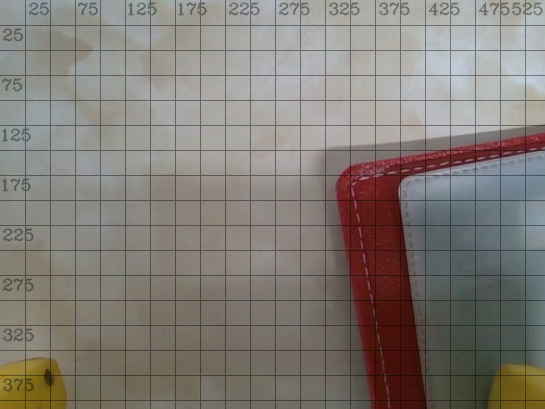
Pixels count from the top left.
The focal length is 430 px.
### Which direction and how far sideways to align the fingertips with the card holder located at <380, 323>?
Right 2.3 cm

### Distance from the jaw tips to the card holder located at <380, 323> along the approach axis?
1.0 cm

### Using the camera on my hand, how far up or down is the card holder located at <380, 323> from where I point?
Up 0.9 cm

